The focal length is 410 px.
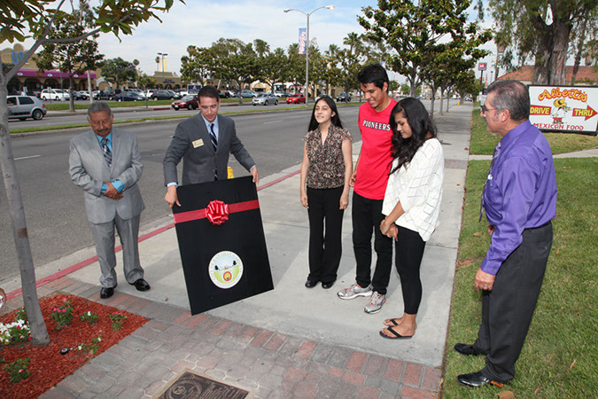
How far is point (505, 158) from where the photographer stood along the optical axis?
7.70 ft

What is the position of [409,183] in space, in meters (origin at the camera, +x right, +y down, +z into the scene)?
(0.81, -0.12, 2.98)

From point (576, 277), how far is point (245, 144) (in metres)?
11.3

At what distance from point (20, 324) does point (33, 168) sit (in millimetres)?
7828

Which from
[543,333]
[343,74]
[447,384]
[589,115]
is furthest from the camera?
[343,74]

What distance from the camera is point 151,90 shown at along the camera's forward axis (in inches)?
2307

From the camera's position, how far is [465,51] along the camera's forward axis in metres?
17.5

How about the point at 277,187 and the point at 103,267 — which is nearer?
the point at 103,267

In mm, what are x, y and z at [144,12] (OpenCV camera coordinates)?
(-1200, -1452, 3176)

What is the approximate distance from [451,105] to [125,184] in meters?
60.0

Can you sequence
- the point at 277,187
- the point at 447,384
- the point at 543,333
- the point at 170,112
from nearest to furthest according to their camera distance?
the point at 447,384
the point at 543,333
the point at 277,187
the point at 170,112

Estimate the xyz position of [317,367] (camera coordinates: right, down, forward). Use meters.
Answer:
(0.13, 1.21, 2.93)

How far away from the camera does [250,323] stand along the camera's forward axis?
11.6ft

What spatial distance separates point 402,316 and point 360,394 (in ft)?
3.09

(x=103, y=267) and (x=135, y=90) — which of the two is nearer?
(x=103, y=267)

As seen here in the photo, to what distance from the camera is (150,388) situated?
2.72 m

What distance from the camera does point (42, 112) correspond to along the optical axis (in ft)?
77.1

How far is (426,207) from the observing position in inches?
117

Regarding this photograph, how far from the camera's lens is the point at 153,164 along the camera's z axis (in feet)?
34.3

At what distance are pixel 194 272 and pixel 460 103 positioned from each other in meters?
72.6

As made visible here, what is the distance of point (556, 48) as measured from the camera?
18.4 m

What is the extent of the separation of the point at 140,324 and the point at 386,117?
8.96ft

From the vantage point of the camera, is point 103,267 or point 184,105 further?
point 184,105
